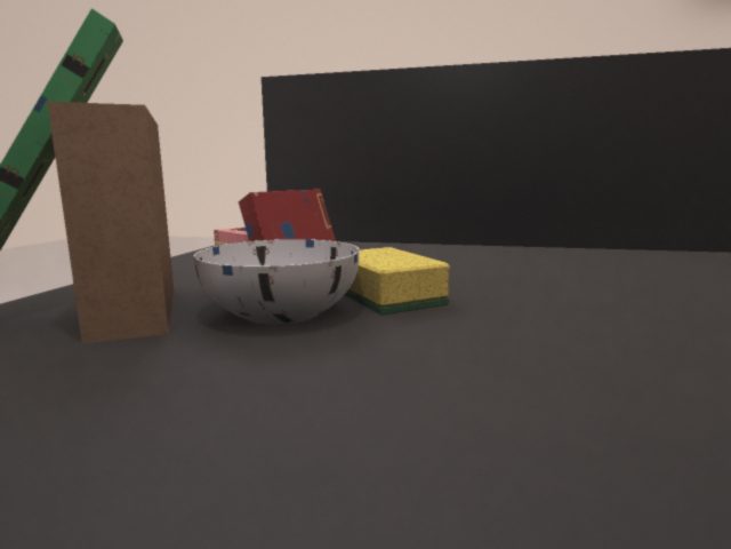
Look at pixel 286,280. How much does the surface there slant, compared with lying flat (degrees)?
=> 82°
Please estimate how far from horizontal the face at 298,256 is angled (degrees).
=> 76°
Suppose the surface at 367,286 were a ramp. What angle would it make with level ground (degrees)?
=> 90°
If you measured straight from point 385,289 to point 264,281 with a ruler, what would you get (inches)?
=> 4 inches
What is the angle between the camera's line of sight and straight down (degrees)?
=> 78°
